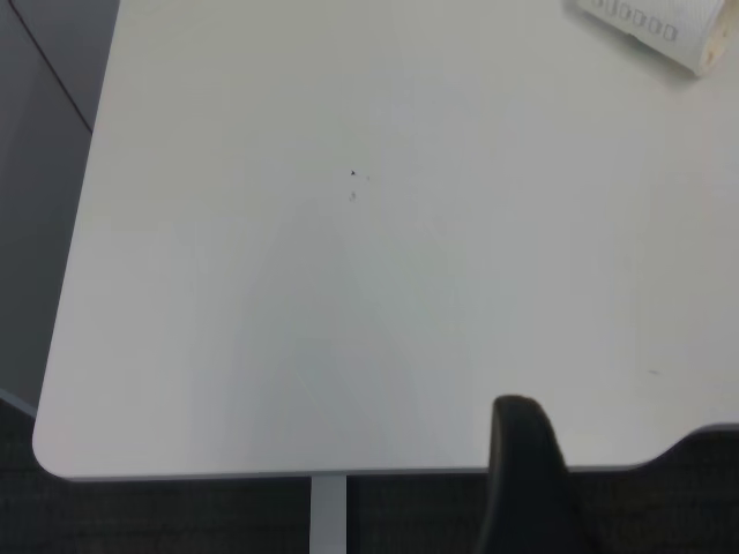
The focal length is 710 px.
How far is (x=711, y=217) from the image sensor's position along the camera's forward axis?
530mm

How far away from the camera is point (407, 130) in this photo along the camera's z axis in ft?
1.92

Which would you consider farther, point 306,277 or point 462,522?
point 462,522

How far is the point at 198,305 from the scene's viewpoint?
0.53 meters

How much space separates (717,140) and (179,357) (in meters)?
0.44

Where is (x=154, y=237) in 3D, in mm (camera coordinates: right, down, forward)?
(-176, -38, 559)

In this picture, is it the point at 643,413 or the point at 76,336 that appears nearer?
the point at 643,413

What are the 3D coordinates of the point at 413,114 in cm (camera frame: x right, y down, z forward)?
(3.1, -14.3, 59.3)

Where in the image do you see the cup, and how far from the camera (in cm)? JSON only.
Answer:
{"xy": [647, 28], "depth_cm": 57.5}

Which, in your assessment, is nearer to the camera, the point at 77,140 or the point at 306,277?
the point at 306,277

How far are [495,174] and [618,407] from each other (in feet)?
0.66

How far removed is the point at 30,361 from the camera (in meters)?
1.03

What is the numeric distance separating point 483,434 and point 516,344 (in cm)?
6.9

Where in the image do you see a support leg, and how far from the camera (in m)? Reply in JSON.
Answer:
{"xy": [326, 513], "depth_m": 1.236}

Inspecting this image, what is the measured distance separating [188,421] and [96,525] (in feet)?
3.10

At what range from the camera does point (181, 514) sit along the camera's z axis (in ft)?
4.22

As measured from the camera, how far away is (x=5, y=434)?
1.38 m

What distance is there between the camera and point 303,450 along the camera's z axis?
477 millimetres

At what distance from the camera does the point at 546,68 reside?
60.3cm
